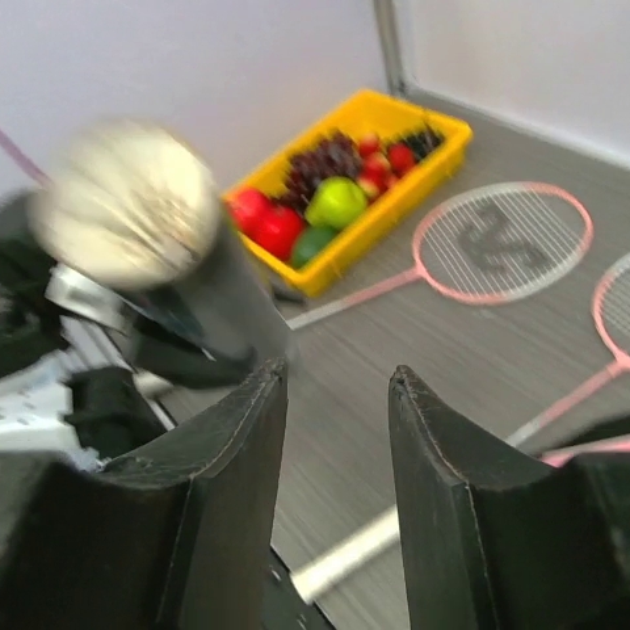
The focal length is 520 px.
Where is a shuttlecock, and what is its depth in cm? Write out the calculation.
Position in the image: (127, 210)
Endpoints: (62, 159), (200, 259)
Apparent size = sqrt((200 - 62)**2 + (259 - 159)**2) = 170 px
Real size ~ 6.4 cm
Depth = focal length * real size / apparent size = 520 * 6.4 / 170 = 19.6 cm
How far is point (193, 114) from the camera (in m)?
0.794
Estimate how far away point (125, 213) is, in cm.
19.1
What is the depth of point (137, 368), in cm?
35.8
